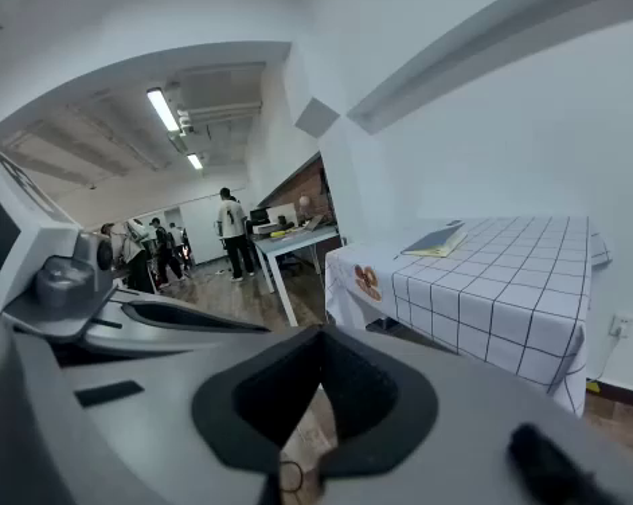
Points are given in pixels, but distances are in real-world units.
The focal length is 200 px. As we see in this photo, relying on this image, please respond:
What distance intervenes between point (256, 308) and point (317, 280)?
34.87 inches

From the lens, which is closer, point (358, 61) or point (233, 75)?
point (358, 61)

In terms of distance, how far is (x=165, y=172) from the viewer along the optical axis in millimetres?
4960

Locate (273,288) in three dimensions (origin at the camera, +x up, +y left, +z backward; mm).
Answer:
(-501, 595, -2800)

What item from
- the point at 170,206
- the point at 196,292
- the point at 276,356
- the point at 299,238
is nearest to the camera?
the point at 276,356

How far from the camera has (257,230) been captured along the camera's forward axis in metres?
2.111

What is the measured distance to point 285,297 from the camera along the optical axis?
5.370 ft

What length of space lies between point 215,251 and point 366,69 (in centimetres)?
594.4

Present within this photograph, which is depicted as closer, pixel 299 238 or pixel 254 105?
pixel 299 238

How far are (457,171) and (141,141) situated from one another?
18.239 feet

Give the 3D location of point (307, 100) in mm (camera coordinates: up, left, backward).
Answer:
(956, 63, -1063)

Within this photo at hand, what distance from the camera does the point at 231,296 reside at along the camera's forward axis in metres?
2.865

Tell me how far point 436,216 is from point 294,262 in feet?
8.932

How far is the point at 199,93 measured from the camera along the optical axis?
224.6 cm

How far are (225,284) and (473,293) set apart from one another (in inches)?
146.35

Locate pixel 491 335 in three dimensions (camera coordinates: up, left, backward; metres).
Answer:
(-0.155, -0.304, -0.284)

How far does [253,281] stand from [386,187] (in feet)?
8.999

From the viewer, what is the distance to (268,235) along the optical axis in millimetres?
2101

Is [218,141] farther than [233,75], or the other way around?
[218,141]

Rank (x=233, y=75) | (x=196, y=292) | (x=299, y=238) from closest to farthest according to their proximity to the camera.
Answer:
(x=299, y=238)
(x=233, y=75)
(x=196, y=292)

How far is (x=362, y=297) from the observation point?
705 mm

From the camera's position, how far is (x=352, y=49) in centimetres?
77.7

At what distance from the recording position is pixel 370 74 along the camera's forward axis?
0.773 metres
